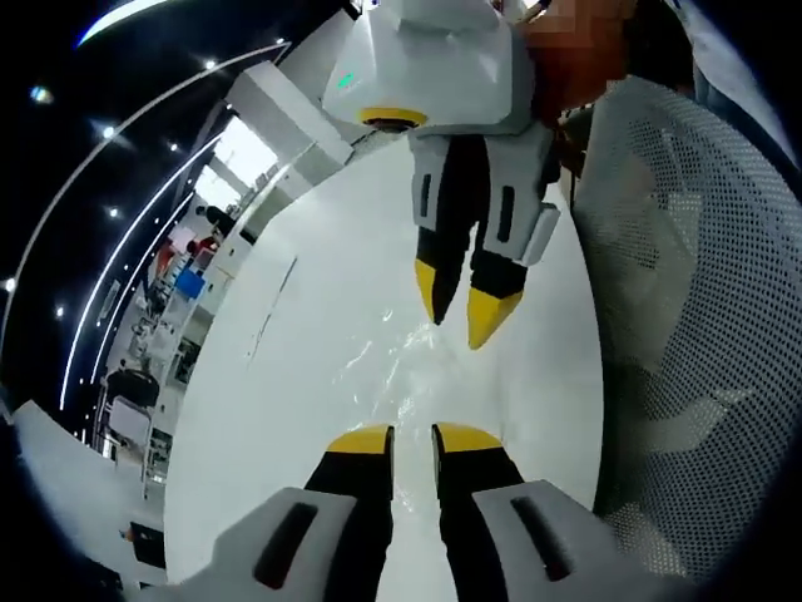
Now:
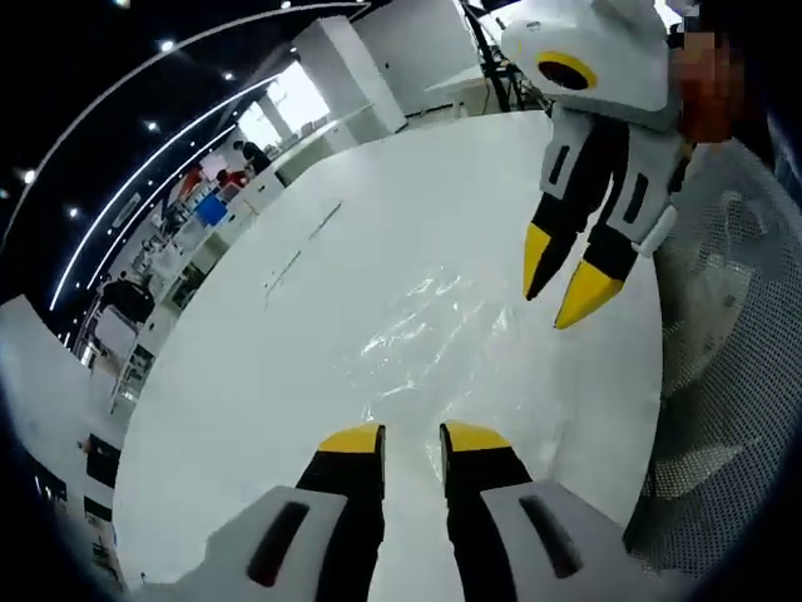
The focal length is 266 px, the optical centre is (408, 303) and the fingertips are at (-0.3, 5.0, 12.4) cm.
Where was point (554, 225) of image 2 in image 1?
[436, 257]
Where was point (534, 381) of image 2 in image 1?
[471, 394]
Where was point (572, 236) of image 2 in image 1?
[458, 263]
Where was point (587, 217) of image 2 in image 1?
[468, 241]
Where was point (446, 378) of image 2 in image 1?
[398, 401]
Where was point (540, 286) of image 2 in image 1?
[442, 315]
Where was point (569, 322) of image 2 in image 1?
[480, 342]
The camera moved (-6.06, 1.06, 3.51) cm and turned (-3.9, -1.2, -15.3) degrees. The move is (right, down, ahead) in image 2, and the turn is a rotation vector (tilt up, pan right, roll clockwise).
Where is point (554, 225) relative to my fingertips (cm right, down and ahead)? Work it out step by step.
Same point in image 1: (436, 257)
Lens distortion: too large to triangulate
Estimated depth ~ 14.2 cm
Right of the camera ~ 9.1 cm
Down from the camera ~ -4.8 cm
Offset = (right, down, depth) - fingertips = (9.1, -4.8, 14.2) - (-0.3, 5.0, 12.4) = (9.4, -9.8, 1.8) cm
Would the fingertips close on that exact spot? no
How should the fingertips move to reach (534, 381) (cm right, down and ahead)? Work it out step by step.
Same point in image 1: (471, 394)
Lens distortion: too large to triangulate
Estimated depth ~ 18.9 cm
Right of the camera ~ 10.1 cm
Down from the camera ~ 6.3 cm
Offset = (right, down, depth) - fingertips = (10.1, 6.3, 18.9) - (-0.3, 5.0, 12.4) = (10.4, 1.3, 6.5) cm
Would the fingertips close on that exact spot? no
